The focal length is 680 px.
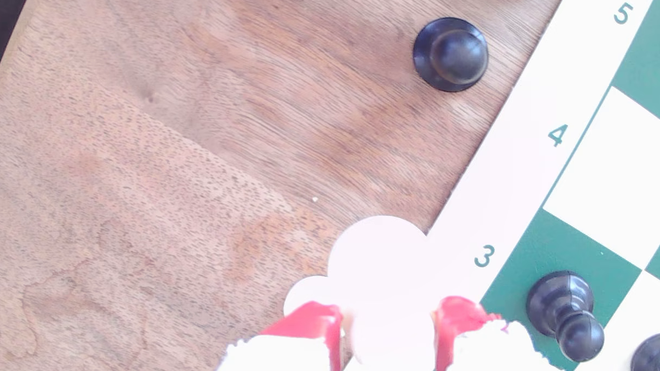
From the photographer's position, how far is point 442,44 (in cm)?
13.8

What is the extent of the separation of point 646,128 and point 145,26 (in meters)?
0.136

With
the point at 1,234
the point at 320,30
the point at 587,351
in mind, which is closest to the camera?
the point at 587,351

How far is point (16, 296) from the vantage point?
19.0 cm

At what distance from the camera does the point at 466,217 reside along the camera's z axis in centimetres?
17.0

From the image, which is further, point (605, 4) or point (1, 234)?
point (1, 234)

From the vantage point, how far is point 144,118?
174 mm

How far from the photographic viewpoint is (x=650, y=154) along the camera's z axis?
0.162 metres

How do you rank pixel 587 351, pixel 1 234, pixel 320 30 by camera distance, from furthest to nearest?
pixel 1 234, pixel 320 30, pixel 587 351

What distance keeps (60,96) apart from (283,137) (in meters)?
0.067

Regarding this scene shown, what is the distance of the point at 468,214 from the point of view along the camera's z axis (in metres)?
0.170

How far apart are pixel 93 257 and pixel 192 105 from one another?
0.055 metres

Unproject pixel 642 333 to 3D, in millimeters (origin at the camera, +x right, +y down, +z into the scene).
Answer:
(89, 43, 172)

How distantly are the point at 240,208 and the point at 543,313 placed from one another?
0.276ft

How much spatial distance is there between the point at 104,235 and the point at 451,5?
0.114m

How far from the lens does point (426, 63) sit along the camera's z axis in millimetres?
160

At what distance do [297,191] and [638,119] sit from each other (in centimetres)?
9.2

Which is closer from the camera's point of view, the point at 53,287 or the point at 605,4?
the point at 605,4

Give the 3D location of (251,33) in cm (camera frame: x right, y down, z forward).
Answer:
(-2.0, -3.9, 16.7)

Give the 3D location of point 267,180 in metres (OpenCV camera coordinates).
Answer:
(-0.016, -0.001, 0.174)

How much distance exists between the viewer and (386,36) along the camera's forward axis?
164 mm

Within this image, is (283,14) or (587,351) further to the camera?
(283,14)

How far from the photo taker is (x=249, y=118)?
17.1cm
